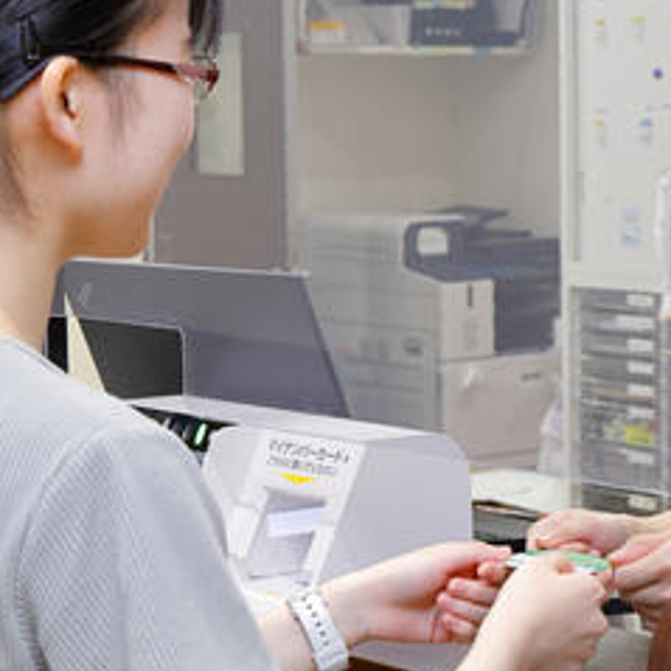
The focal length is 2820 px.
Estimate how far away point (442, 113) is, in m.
2.501
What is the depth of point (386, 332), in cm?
247.5
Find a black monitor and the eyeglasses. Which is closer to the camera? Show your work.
Black monitor: pixel (203, 332), depth ~ 251.1 cm
Eyeglasses: pixel (181, 71), depth ~ 172.5 cm
Depths: 172.5 < 251.1
Closer: eyeglasses
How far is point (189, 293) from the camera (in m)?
2.523
